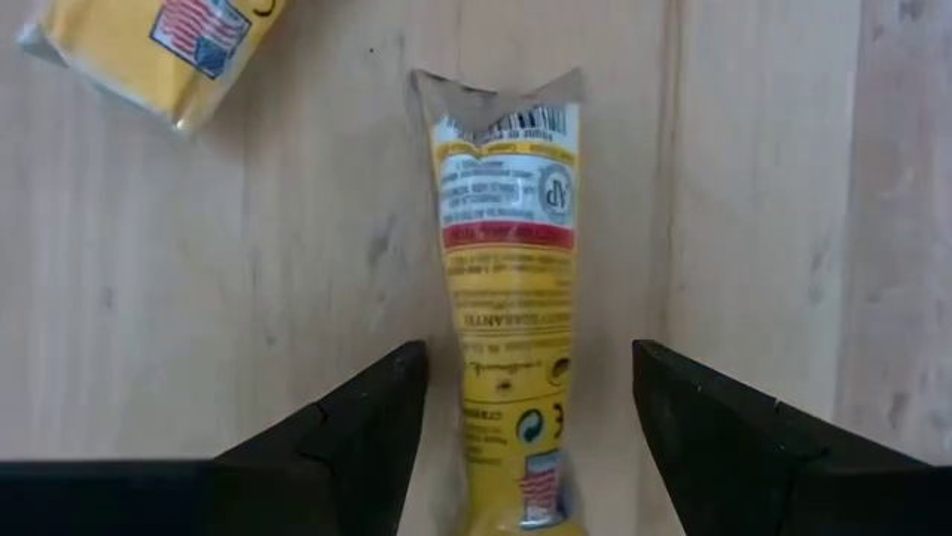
[request] lateral delta fingertips to the yellow crayon pack at column 164, row 51
Roughly is fine.
[reply] Left by 67 mm.
[request] Give me the range from the camera to the yellow crayon pack at column 164, row 51. Roughly is fine.
[reply] Around 87 mm.
[request] What's the image-vertical offset of the yellow crayon pack at column 164, row 51 from the gripper's line in the wrist camera? Roughly is fine.
[reply] Up by 64 mm.
[request] Measure the sideways offset of the yellow tube at column 503, row 136 from the jaws. Roughly is fine.
[reply] Left by 6 mm.
[request] Tell me the distance from the viewpoint to the yellow tube at column 503, row 136. Roughly is fine.
[reply] Around 93 mm.
